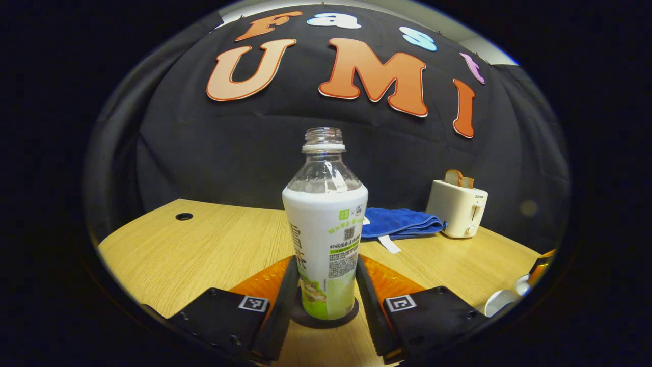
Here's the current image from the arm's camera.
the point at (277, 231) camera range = 370 millimetres
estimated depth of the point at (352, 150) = 450 millimetres
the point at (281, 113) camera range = 402 millimetres
